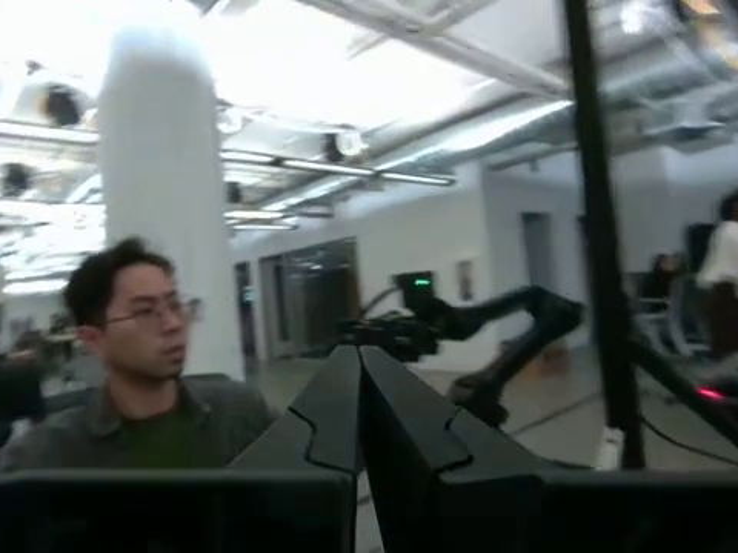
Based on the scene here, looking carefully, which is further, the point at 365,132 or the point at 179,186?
the point at 365,132

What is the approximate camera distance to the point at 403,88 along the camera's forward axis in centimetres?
429.2

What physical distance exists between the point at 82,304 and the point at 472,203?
4.985 m

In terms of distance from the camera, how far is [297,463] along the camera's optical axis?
5.9 centimetres

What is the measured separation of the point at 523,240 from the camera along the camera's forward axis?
549.2 cm

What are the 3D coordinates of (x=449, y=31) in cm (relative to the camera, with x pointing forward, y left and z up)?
(343.9, -53.2, 164.8)

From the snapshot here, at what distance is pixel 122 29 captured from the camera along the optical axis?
2.514 meters

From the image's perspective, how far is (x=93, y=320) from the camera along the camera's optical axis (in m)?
0.697

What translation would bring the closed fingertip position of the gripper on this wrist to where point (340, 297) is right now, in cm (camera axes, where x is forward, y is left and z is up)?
(546.0, 33.0, -21.2)

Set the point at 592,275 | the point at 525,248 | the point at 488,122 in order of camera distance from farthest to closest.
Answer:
the point at 525,248, the point at 488,122, the point at 592,275

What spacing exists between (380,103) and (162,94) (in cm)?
238.7

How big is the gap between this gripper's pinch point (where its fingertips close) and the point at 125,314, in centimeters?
68.8

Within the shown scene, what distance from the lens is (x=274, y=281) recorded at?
5566 millimetres

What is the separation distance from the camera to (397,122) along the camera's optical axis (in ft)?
16.235

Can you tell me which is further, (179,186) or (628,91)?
(628,91)

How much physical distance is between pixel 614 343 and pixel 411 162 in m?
4.854

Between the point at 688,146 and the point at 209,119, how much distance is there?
4.446m

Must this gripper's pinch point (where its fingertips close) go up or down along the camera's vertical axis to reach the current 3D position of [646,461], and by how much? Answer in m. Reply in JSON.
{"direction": "down", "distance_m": 0.237}

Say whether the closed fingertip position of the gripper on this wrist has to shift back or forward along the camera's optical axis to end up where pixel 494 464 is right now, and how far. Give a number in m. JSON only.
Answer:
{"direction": "back", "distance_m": 0.048}

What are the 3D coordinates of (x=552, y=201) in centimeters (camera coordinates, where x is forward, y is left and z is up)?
(559.6, -194.6, 79.7)

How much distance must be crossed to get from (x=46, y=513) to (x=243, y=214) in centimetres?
573.3

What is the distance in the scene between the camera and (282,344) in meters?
5.525

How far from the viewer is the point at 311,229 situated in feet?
18.344

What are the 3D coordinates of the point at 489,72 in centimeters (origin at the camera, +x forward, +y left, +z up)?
(388.8, -89.6, 153.5)

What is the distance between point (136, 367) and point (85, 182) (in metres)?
4.658

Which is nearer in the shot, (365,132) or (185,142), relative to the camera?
(185,142)

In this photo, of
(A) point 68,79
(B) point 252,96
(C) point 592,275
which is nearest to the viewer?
(C) point 592,275
